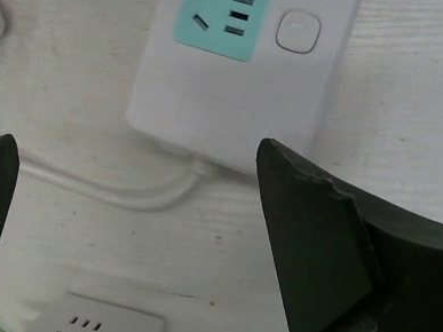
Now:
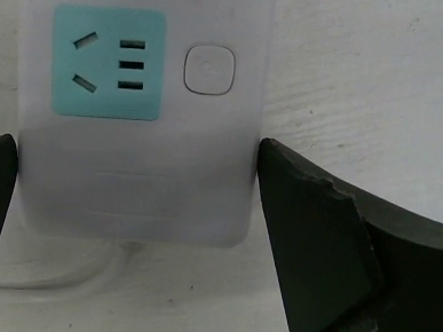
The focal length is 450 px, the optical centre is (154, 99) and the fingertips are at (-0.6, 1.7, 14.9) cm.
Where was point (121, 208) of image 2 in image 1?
[203, 124]
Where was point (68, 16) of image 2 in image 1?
out of view
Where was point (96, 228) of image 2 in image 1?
[180, 135]
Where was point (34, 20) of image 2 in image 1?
out of view
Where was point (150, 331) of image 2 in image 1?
[195, 258]
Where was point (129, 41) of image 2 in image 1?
out of view
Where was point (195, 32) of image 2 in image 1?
[293, 0]
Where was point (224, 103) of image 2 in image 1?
[303, 61]
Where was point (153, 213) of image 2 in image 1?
[227, 135]
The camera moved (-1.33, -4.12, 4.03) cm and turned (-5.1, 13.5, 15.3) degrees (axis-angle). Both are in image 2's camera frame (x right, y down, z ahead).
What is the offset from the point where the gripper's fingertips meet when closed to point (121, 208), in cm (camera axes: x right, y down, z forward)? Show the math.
Match in image 1: (203, 124)
Lens distortion: small
With the camera's turn undone = (203, 124) rotated by (5.1, -13.5, -15.3) degrees = (97, 85)
Disparity in y = 85 - 208 = -123 px
Pixels from centre = 85 - 99 = -14 px
Depth = (focal length * move down - pixels from centre * move ahead) / disparity = (450 * (-4.12) - (-14) * 4.03) / (-123) = (-1854 - (-56.42)) / (-123) = -1797.58 / (-123) = 14.6 cm
Right of the camera = (x - centre x) * depth / focal length = (121 - 154) * 14.6 / 450 = -1.1 cm
Down from the camera = (y - centre y) * depth / focal length = (208 - 99) * 14.6 / 450 = 3.5 cm
From the fingertips = (right, down, depth) - fingertips = (-1.1, 3.5, 14.6) - (-0.6, 1.7, 14.9) = (-0.5, 1.8, -0.3) cm
Is that point where the fingertips would close? yes
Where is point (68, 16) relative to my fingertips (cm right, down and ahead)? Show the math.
Match in image 1: out of view, so can't triangulate
Estimated depth ≈ 13.5 cm
Right of the camera = (x - centre x) * depth / focal length = (68 - 154) * 13.5 / 450 = -2.6 cm
Down from the camera = (y - centre y) * depth / focal length = (16 - 99) * 13.5 / 450 = -2.5 cm
From the fingertips = (right, down, depth) - fingertips = (-2.6, -2.5, 13.5) - (-0.6, 1.7, 14.9) = (-2.0, -4.2, -1.4) cm
Is that point where the fingertips would close? no
